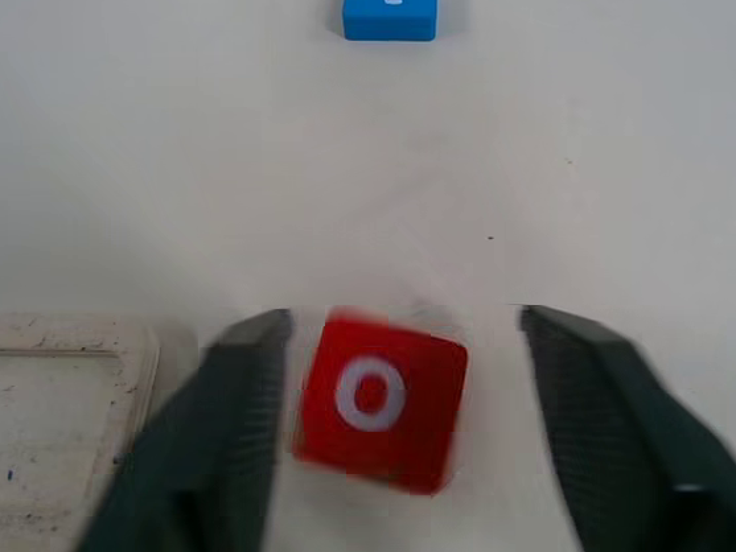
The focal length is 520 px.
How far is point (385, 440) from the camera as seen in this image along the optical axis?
0.101 metres

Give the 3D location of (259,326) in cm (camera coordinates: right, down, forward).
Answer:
(-1.9, 0.9, 9.3)

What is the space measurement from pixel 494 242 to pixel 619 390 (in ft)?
0.224

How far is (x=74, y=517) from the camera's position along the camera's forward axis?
0.355ft

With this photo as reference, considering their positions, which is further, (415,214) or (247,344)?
(415,214)

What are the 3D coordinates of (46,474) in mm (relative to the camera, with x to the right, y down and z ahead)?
(-69, 43, 112)

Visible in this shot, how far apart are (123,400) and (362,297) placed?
5.9cm

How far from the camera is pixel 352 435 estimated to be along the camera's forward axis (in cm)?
10.2

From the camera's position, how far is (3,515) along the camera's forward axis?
11.0 cm

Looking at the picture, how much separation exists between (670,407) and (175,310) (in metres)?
0.105

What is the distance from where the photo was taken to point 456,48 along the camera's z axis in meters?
0.166

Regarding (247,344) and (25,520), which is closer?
(247,344)

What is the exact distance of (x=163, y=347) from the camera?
122 mm

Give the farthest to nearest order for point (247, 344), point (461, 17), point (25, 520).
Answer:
point (461, 17) > point (25, 520) > point (247, 344)

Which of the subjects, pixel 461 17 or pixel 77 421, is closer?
pixel 77 421

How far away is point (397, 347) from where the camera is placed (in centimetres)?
10.9

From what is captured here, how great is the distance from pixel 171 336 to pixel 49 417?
3.2cm

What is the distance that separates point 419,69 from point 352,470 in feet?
0.400

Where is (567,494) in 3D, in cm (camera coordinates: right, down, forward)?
(3.2, 3.6, 8.3)

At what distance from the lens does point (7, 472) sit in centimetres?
11.4

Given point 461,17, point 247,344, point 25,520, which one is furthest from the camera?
point 461,17

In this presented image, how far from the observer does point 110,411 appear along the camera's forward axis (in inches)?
4.56

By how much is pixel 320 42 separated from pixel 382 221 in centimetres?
7.0
